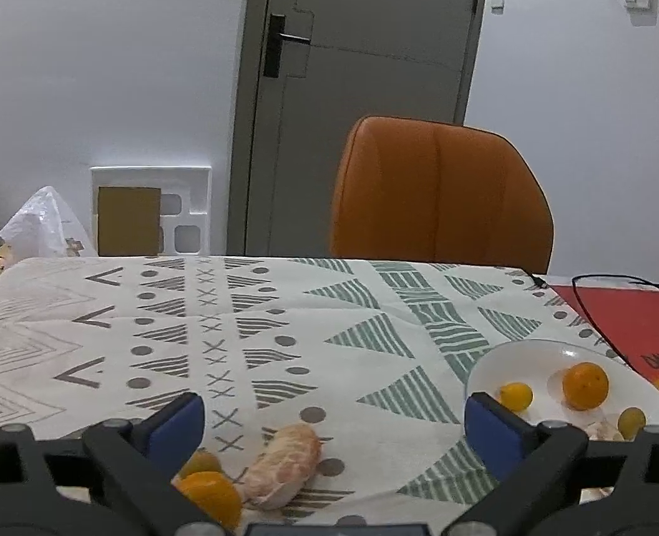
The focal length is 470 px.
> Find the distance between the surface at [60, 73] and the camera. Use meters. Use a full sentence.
The camera sees the surface at [60, 73] at a depth of 1.36 m.
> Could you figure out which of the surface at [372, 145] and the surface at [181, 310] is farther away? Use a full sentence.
Of the surface at [372, 145] and the surface at [181, 310], the more distant from the viewpoint is the surface at [372, 145].
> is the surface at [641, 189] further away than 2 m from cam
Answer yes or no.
No
